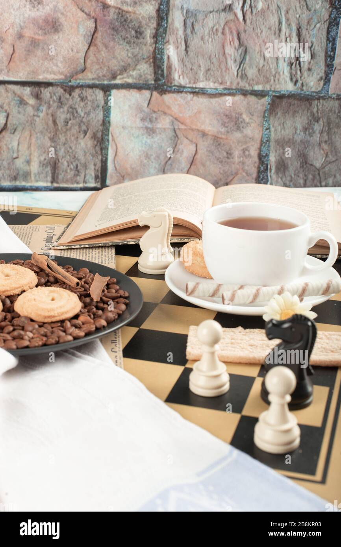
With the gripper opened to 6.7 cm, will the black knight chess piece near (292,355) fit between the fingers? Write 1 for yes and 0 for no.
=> 1
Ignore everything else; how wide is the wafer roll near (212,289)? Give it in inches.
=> 0.4 in
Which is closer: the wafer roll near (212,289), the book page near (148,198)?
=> The wafer roll
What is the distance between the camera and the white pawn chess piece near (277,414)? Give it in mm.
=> 462 mm
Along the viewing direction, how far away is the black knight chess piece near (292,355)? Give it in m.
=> 0.499 m
